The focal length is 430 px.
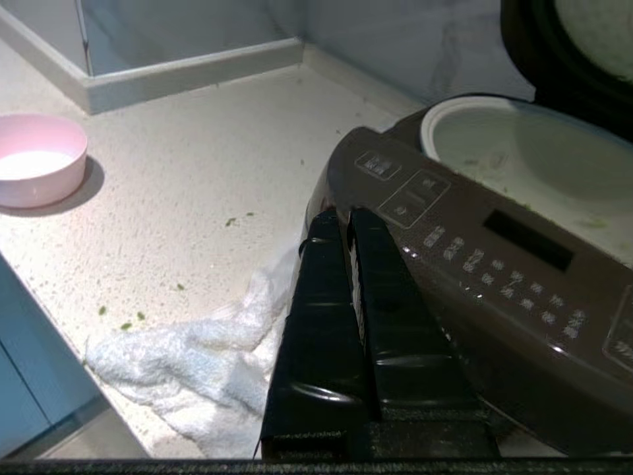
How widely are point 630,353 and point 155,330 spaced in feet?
0.960

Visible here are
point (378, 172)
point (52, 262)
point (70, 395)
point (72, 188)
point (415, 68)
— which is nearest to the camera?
point (378, 172)

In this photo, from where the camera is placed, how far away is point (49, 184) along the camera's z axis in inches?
16.06

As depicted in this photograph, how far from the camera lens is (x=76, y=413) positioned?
0.988 metres

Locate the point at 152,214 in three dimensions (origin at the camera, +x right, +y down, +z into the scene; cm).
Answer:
(-17.3, -2.4, 44.8)

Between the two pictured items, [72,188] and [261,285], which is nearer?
[261,285]

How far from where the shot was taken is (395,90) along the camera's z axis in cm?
72.3

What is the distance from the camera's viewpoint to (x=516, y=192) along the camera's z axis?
0.441 m

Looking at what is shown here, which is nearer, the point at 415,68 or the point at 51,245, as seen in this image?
the point at 51,245

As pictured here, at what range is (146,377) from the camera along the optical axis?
30.3 centimetres

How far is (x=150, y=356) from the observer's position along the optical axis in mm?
301

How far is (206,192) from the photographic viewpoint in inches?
19.26

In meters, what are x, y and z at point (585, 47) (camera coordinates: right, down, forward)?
(0.235, -0.166, 0.369)

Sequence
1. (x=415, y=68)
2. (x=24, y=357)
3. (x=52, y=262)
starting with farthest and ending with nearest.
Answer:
(x=24, y=357), (x=415, y=68), (x=52, y=262)

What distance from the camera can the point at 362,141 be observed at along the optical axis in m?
0.242

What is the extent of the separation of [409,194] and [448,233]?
0.030m

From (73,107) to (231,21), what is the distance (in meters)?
0.268

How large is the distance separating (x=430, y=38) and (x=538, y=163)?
0.324 metres

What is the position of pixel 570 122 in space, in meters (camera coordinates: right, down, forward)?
(0.236, -0.107, 0.393)

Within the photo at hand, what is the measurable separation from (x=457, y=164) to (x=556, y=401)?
29.1 centimetres

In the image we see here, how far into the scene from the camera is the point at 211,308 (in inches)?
14.89

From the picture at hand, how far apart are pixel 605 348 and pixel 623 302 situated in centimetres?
2.8

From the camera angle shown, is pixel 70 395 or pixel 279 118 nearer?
pixel 279 118
